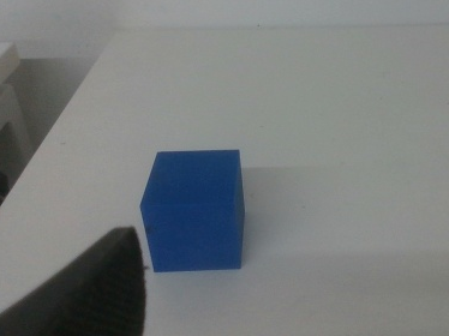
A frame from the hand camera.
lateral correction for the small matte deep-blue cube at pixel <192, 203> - Left
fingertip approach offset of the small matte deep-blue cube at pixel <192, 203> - 0.160 m
